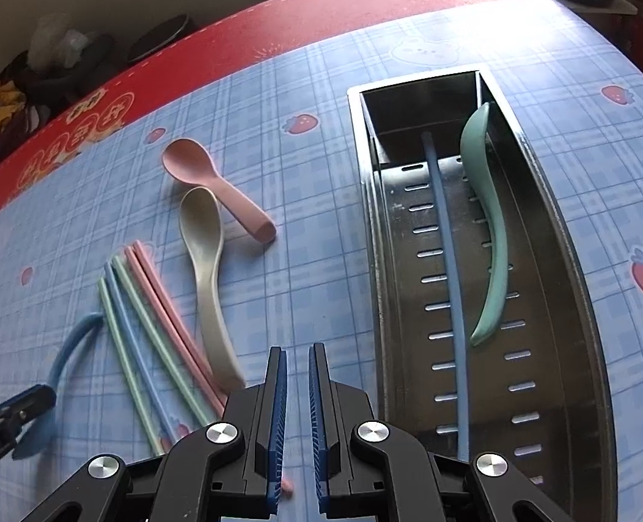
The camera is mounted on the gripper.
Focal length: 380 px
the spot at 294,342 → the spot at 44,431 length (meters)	0.222
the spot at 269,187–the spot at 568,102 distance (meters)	0.241
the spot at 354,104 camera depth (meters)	0.227
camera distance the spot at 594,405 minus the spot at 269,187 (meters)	-0.158
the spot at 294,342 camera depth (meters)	0.207
